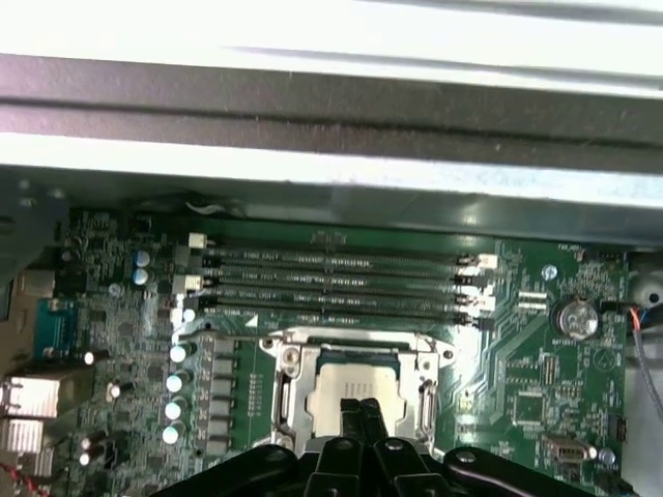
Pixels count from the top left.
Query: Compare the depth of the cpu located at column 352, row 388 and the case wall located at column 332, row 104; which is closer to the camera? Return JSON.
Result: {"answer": "case wall"}
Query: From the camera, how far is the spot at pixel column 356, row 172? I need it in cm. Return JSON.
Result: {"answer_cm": 6.8}
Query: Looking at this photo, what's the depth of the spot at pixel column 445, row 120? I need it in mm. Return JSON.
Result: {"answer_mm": 67}
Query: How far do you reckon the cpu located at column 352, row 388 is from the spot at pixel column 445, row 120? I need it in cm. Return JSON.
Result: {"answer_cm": 16.5}
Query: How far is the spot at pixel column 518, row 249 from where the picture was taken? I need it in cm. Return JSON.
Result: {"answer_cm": 21.8}
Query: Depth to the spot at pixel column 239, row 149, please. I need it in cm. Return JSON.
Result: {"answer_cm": 6.8}
